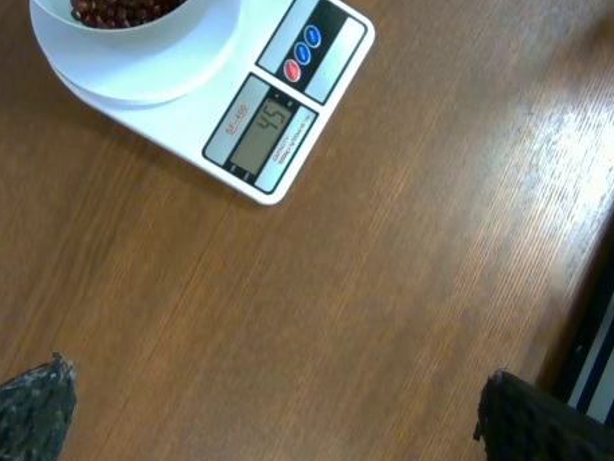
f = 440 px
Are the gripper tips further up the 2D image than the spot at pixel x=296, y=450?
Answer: Yes.
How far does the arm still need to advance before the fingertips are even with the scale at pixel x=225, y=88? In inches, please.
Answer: Around 9.5 in.
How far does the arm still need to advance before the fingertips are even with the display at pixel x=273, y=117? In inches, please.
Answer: Around 9.2 in.
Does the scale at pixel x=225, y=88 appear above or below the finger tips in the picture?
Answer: Above.
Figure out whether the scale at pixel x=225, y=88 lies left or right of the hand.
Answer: Left.
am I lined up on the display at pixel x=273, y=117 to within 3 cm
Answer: Yes.
